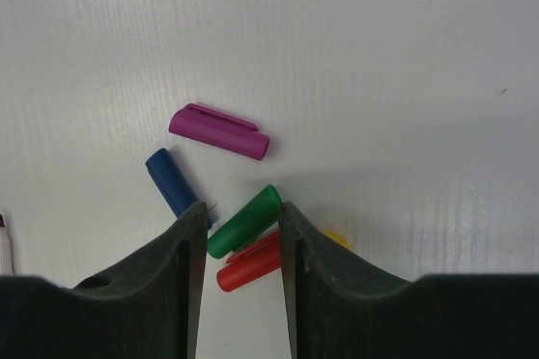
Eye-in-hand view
1. If this photo were printed on thin paper and held up to a light, would the red cap at (259, 259) look to the right or left of the blue cap at (164, 172) when seen from the front?
(A) right
(B) left
(A) right
2. Would a gripper moving from the blue cap at (164, 172) to the red cap at (259, 259) need to go leftward in the frame?
(A) yes
(B) no
(B) no
3. Calling sorted(objects, key=lambda o: o.y) on pixel coordinates with y pointing down, which is last, the red cap at (259, 259) or the blue cap at (164, 172)?
(A) the blue cap
(B) the red cap
(B) the red cap
4. If y grows downward from the top of the photo, does the red cap at (259, 259) have a smaller y than the purple cap at (196, 122)?
(A) yes
(B) no
(B) no
